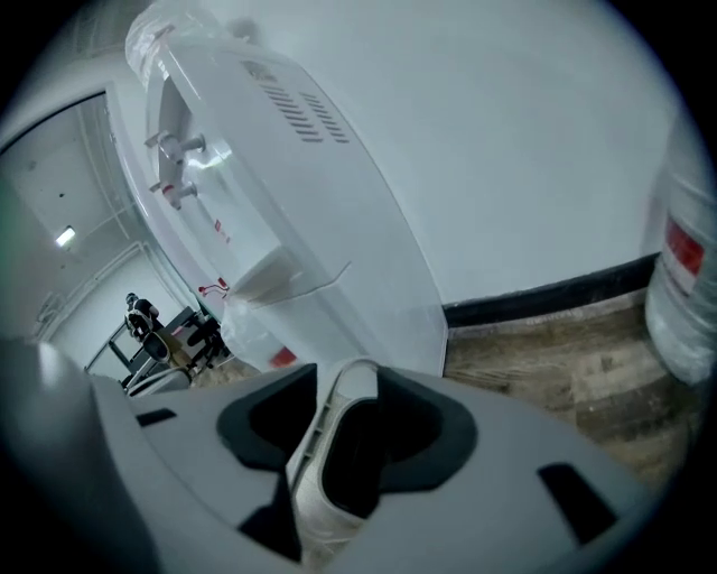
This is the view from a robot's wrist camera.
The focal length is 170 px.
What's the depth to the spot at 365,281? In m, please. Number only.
0.209
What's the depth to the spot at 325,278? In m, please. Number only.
0.167
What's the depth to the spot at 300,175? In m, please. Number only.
0.164
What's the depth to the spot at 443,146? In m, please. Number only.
0.215
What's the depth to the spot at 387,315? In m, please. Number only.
0.231
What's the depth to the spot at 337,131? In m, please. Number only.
0.226
